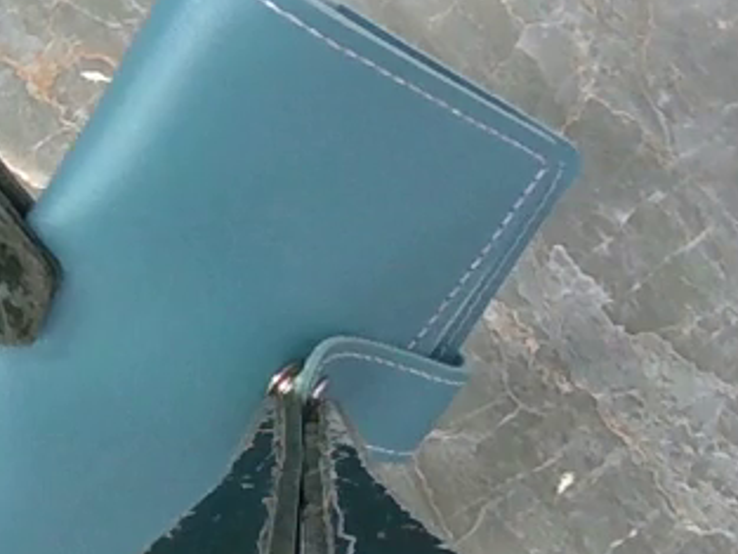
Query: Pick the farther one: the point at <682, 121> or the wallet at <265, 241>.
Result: The point at <682, 121>
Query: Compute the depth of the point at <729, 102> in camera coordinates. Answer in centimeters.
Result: 27.2 centimeters
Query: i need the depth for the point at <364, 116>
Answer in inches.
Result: 5.3 inches
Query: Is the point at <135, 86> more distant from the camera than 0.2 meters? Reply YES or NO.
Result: NO
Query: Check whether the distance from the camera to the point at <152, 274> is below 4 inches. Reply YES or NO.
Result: NO
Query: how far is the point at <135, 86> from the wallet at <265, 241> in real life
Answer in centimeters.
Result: 2.6 centimeters
